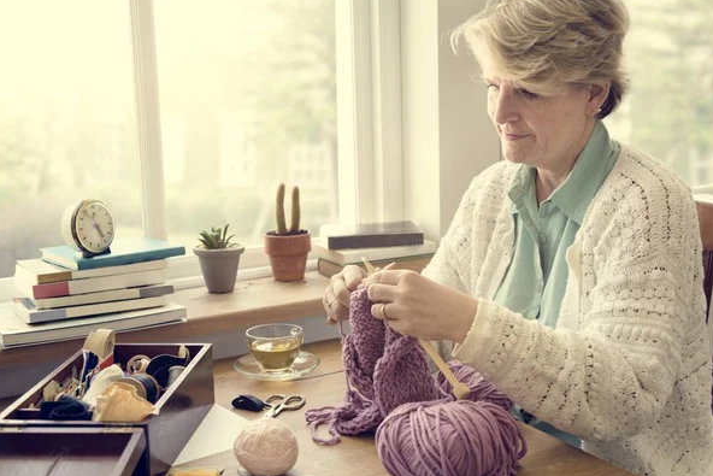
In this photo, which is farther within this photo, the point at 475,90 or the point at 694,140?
the point at 694,140

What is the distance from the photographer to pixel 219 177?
198 cm

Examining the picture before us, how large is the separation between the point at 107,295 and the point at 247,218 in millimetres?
548

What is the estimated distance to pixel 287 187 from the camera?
2.07 metres

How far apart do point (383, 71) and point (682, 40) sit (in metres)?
1.08

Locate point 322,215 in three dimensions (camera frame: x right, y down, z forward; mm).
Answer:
(-87, -58, 2139)

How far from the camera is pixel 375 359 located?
1255mm

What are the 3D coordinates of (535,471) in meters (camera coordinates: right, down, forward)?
(0.23, 0.31, 1.11)

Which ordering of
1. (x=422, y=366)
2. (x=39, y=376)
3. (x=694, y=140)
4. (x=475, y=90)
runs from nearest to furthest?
(x=422, y=366), (x=39, y=376), (x=475, y=90), (x=694, y=140)

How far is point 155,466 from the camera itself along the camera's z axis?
1.06m

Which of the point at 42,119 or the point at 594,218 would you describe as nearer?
the point at 594,218

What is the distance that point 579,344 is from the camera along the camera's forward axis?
116cm

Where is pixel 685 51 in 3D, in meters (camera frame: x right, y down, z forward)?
(1.02, -0.58, 2.60)

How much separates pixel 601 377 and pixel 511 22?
1.84ft

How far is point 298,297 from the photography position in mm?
1815

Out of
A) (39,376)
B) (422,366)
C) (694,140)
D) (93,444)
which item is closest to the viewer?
(93,444)

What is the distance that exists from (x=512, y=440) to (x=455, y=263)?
56cm

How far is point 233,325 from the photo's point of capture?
67.2 inches

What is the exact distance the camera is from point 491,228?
5.05 ft

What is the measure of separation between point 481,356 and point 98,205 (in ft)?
2.65

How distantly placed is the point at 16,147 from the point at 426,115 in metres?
0.92

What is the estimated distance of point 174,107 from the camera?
75.1 inches

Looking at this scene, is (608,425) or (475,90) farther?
(475,90)
